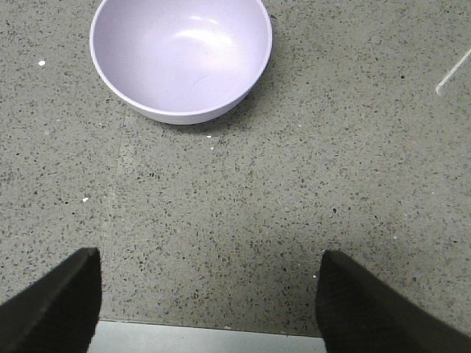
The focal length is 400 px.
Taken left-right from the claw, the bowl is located 0.023m left.
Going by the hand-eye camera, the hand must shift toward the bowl up.
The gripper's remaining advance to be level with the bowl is 0.258m.
